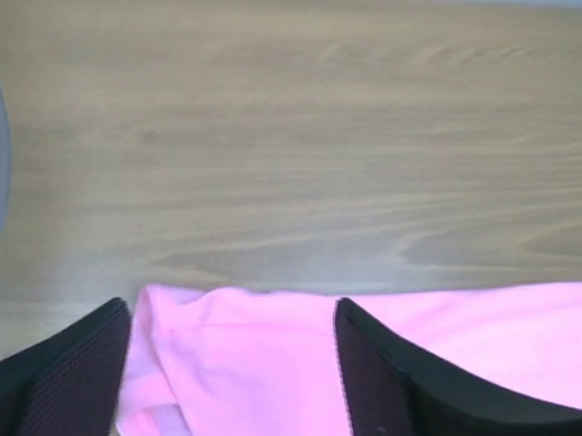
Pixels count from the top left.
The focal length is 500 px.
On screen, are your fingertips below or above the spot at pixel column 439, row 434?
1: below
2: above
2
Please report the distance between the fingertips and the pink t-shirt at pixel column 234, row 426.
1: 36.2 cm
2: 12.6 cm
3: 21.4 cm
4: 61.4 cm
3
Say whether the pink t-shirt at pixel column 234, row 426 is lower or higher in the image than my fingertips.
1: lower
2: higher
1
